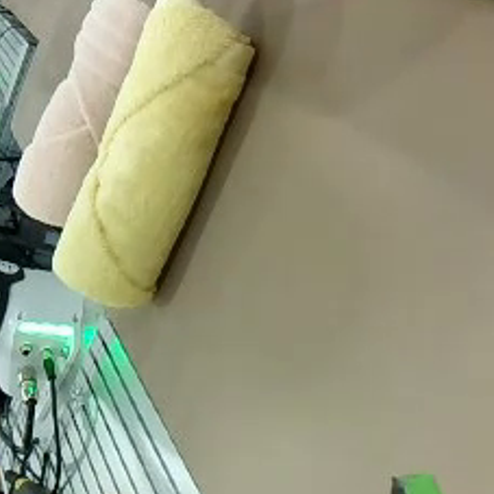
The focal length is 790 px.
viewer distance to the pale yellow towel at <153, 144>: 0.520 m
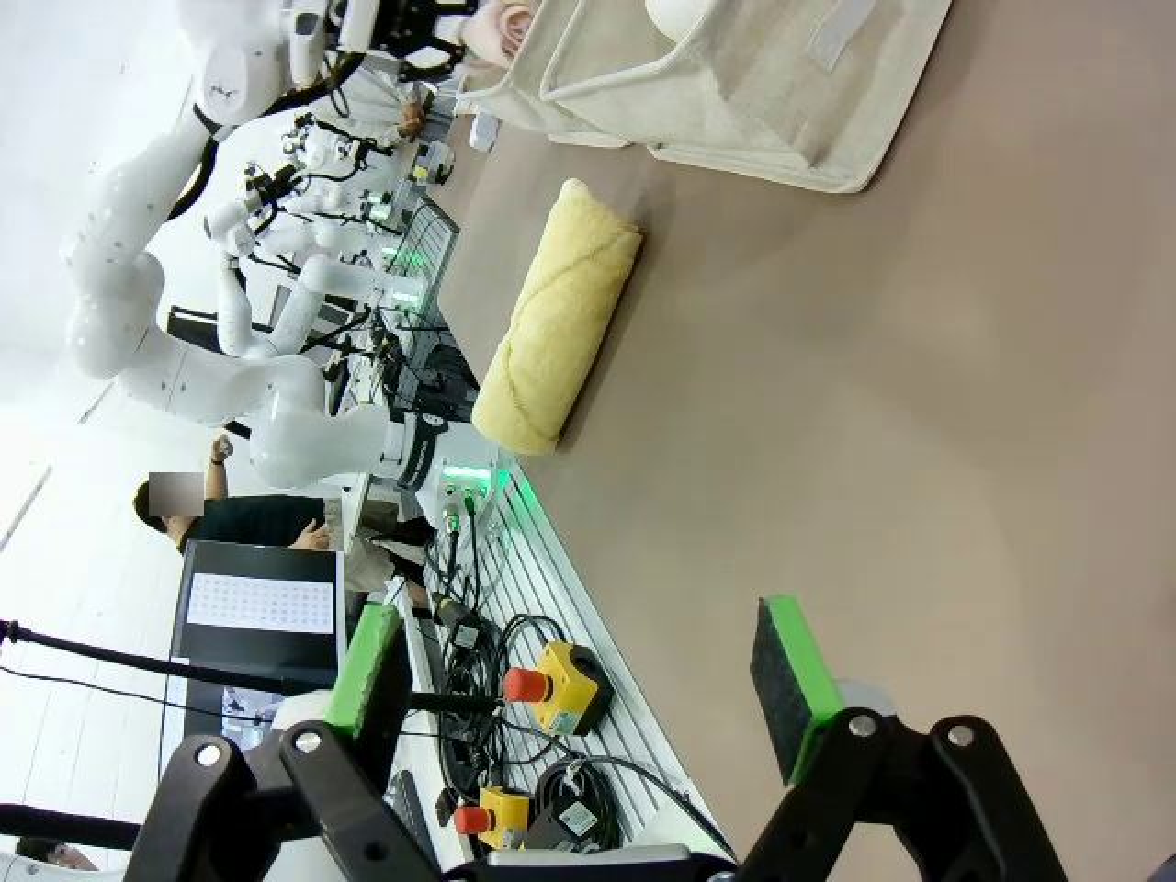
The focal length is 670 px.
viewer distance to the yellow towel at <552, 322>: 0.522 m
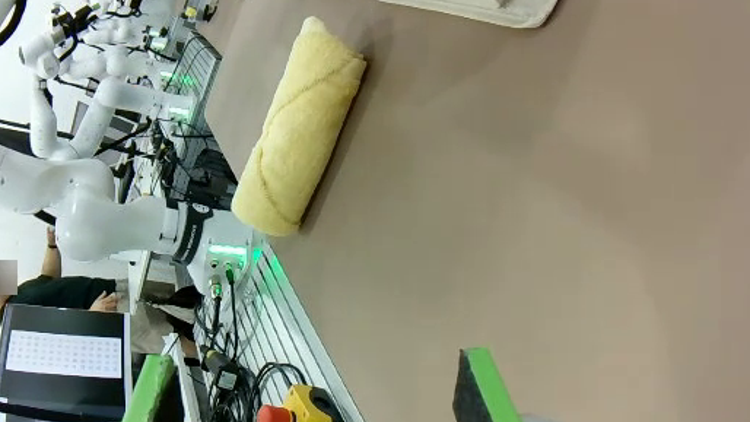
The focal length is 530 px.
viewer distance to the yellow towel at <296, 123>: 0.520 m
